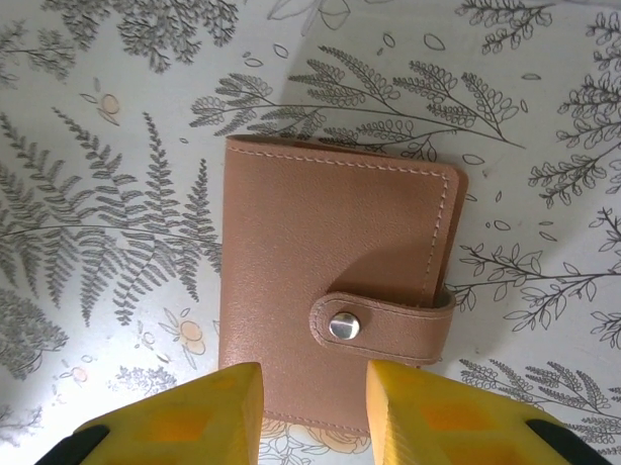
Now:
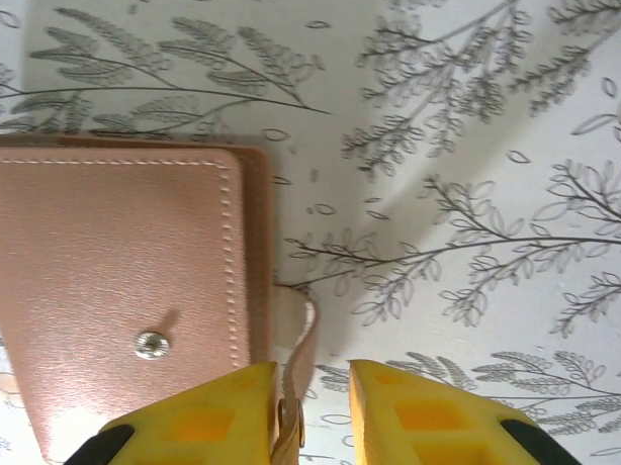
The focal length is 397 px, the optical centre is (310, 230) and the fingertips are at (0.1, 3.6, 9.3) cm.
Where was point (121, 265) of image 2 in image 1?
[343, 245]
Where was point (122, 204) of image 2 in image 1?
[357, 198]
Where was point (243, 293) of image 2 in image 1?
[435, 283]
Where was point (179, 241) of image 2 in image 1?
[396, 232]
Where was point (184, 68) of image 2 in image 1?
[409, 99]
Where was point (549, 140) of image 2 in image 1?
out of view
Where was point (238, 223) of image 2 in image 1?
[447, 224]
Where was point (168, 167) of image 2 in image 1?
[402, 173]
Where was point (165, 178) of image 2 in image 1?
[397, 182]
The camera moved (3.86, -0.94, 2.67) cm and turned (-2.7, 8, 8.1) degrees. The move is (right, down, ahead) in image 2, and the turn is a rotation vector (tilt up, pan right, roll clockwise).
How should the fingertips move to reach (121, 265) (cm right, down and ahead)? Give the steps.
In image 1: (343, 245)
Lens distortion: small
Without the rotation = (343, 245) rotated by (2.7, -8, -8.1) degrees = (288, 225)
Parallax in x = 288 - 121 = 167 px
Pixels from centre = 288 - 310 = -22 px
Depth = (focal length · move right - pixels from centre · move ahead) / parallax = (397 · 3.86 - (-22) · 2.67) / 167 = (1532.42 - (-58.74)) / 167 = 1591.16 / 167 = 9.5 cm
Right of the camera = (x - centre x) · depth / focal length = (121 - 310) · 9.5 / 397 = -4.5 cm
Down from the camera = (y - centre y) · depth / focal length = (265 - 230) · 9.5 / 397 = 0.8 cm
From the fingertips = (right, down, depth) - fingertips = (-4.5, 0.8, 9.5) - (0.1, 3.6, 9.3) = (-4.6, -2.8, 0.2) cm
Between the fingers? no
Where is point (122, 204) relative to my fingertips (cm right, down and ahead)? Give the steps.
In image 1: (357, 198)
Lens distortion: small
Without the rotation = (357, 198) rotated by (2.7, -8, -8.1) degrees = (295, 177)
Parallax in x = 295 - 122 = 173 px
Pixels from centre = 295 - 310 = -15 px
Depth = (focal length · move right - pixels from centre · move ahead) / parallax = (397 · 3.86 - (-15) · 2.67) / 173 = (1532.42 - (-40.05)) / 173 = 1572.47 / 173 = 9.1 cm
Right of the camera = (x - centre x) · depth / focal length = (122 - 310) · 9.1 / 397 = -4.3 cm
Down from the camera = (y - centre y) · depth / focal length = (204 - 230) · 9.1 / 397 = -0.6 cm
From the fingertips = (right, down, depth) - fingertips = (-4.3, -0.6, 9.1) - (0.1, 3.6, 9.3) = (-4.4, -4.2, -0.2) cm
Between the fingers? no
